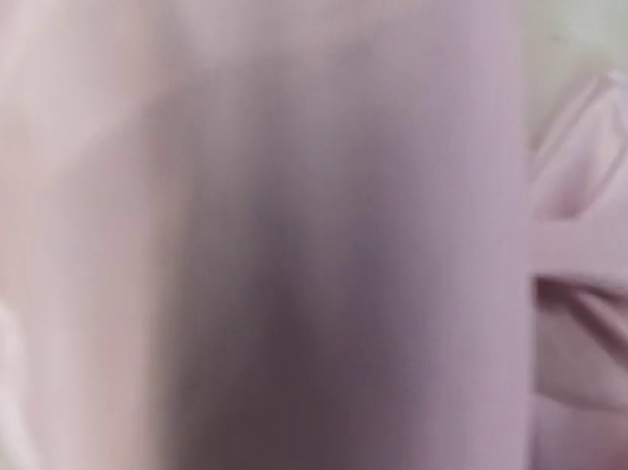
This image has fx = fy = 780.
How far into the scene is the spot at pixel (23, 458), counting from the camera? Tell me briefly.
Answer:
Seen from the camera, the spot at pixel (23, 458) lies at a depth of 0.105 m.
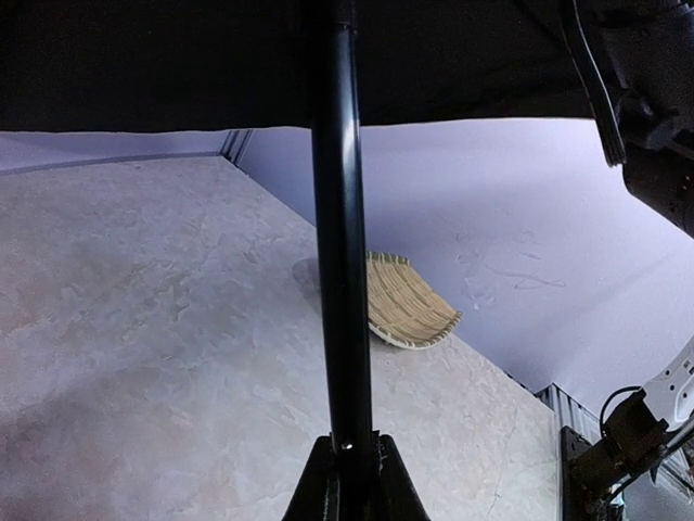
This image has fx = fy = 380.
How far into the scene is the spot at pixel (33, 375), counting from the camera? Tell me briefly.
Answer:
Seen from the camera, the spot at pixel (33, 375) lies at a depth of 0.187 m.
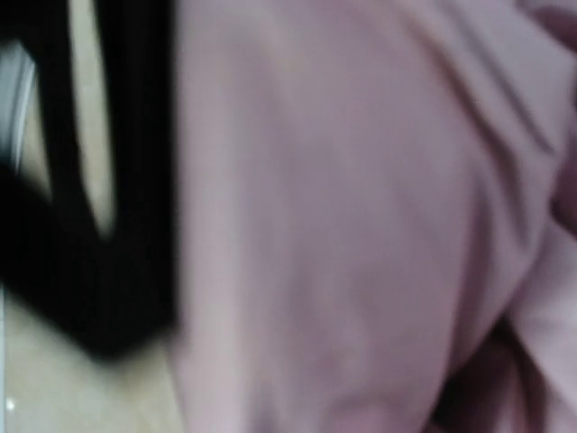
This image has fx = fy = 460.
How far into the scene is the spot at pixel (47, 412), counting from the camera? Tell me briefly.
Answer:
Seen from the camera, the spot at pixel (47, 412) lies at a depth of 0.171 m.
